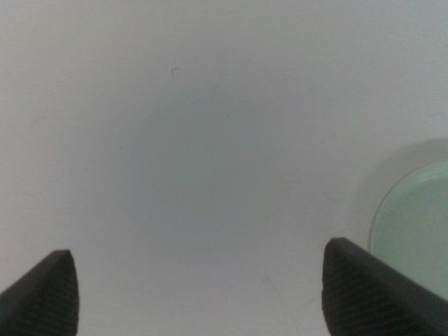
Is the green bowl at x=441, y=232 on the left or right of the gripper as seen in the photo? Right
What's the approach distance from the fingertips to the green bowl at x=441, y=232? 24.1 centimetres
